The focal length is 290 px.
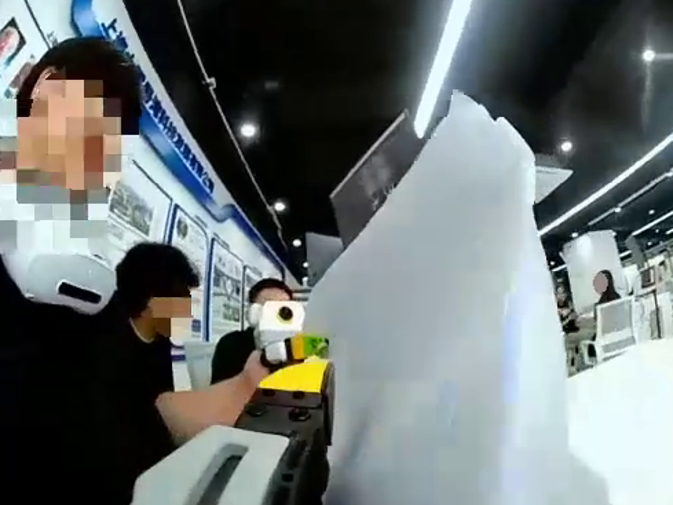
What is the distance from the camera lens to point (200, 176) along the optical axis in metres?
2.417

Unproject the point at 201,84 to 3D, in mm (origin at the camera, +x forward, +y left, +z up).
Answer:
(2028, 1233, 1420)

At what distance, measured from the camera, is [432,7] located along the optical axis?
140.1cm

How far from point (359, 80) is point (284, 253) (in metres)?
4.177

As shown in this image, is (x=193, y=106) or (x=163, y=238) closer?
(x=163, y=238)

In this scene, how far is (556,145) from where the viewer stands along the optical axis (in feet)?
8.472

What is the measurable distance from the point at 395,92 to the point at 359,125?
1.790 feet

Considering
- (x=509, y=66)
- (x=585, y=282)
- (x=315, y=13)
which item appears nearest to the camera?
(x=315, y=13)

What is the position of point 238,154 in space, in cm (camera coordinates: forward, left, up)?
(297.6, 111.2, 106.1)

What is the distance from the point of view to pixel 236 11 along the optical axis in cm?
145.3

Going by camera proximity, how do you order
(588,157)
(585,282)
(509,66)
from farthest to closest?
(585,282)
(588,157)
(509,66)

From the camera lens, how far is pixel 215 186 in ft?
9.186

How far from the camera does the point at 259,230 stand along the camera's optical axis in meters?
4.458

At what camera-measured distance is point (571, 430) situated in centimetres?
28.5

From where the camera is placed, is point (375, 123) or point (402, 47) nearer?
point (402, 47)

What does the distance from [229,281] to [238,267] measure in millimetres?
347

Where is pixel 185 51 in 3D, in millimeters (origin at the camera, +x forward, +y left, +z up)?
(1664, 1277, 1543)

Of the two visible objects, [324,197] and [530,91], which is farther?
[324,197]

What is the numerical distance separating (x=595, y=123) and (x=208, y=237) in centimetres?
444.2

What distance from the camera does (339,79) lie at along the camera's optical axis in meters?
2.138

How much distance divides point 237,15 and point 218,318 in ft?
8.858

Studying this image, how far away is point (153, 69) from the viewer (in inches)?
55.82

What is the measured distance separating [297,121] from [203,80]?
1.046 metres
